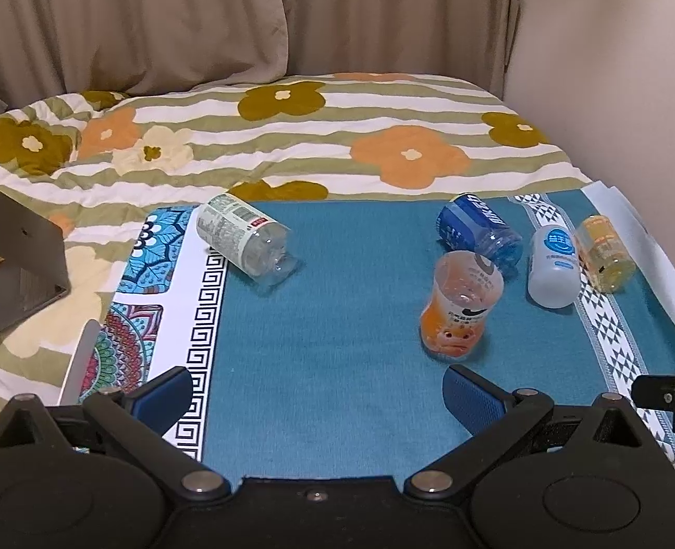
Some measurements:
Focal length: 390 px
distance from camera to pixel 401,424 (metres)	0.306
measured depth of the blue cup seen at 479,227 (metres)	0.384
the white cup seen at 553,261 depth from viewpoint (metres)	0.354
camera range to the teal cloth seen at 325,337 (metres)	0.363
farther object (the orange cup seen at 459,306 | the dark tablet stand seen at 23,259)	dark tablet stand
